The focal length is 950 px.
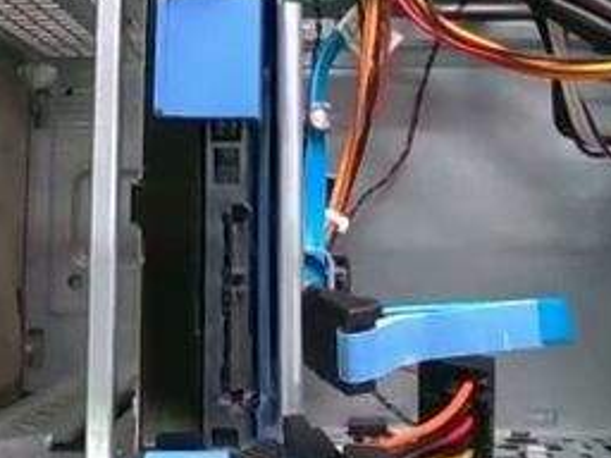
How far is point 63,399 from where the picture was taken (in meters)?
0.290

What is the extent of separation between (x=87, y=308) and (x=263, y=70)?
17.9cm

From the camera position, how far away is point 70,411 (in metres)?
0.267

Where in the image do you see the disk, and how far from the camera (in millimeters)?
(206, 246), 198 millimeters

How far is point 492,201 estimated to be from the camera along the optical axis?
1.146ft

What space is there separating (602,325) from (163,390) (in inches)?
7.98

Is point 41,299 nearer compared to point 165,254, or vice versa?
point 165,254

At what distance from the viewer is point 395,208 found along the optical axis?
34.9 centimetres

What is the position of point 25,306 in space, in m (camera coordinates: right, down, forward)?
(-0.102, 0.028, 0.345)

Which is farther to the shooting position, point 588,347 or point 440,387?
point 588,347

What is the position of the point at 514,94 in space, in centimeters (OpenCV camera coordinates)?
(7.7, -5.0, 35.1)

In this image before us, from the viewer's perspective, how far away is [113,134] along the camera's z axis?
19.7cm

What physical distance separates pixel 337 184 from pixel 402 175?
0.243ft

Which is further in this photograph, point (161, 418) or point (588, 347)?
point (588, 347)

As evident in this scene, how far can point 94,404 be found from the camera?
196 millimetres

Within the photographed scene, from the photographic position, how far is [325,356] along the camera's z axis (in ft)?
0.502

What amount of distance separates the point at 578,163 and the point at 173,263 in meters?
0.201

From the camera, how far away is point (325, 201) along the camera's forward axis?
27.9 centimetres
